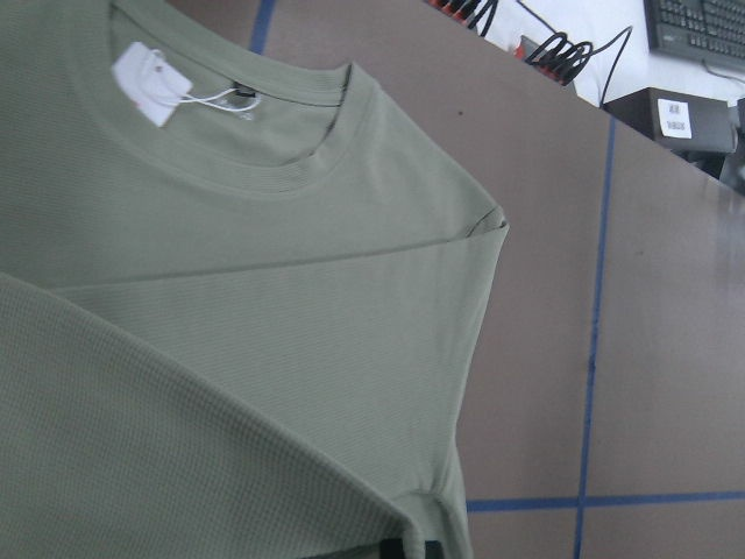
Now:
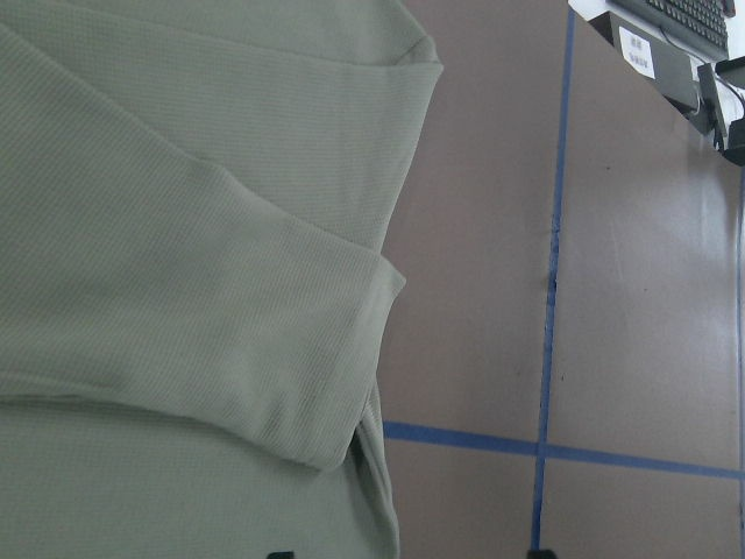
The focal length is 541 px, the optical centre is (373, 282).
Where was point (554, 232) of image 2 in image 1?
[594, 324]
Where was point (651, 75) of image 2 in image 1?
[687, 135]
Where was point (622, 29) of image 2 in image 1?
[661, 101]
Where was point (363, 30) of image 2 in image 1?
[447, 210]
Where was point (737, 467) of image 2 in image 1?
out of view
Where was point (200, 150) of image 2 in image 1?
[346, 343]
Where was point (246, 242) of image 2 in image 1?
[377, 400]
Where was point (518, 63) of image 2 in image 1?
[566, 189]
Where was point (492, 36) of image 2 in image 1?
[545, 173]
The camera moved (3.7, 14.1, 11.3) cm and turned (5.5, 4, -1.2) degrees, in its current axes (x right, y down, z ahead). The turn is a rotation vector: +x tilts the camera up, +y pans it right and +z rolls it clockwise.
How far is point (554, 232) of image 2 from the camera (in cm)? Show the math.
Same point in image 1: (594, 324)
Lens distortion: small
Without the rotation = (594, 324) rotated by (-5.5, -4, 1.2) degrees = (552, 379)
Parallax in y = 379 - 232 = 147 px
Pixels from centre = 379 - 282 = 97 px
Depth = (focal length · move down - pixels from centre · move ahead) / parallax = (541 · 14.1 - 97 · 11.3) / 147 = (7628.1 - 1096.1) / 147 = 6532 / 147 = 44.4 cm
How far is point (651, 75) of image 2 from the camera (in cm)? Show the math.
Same point in image 1: (687, 135)
Lens distortion: small
Without the rotation = (687, 135) rotated by (-5.5, -4, 1.2) degrees = (635, 200)
Parallax in y = 200 - 75 = 125 px
Pixels from centre = 200 - 282 = -82 px
Depth = (focal length · move down - pixels from centre · move ahead) / parallax = (541 · 14.1 - (-82) · 11.3) / 125 = (7628.1 - (-926.6)) / 125 = 8554.7 / 125 = 68.4 cm
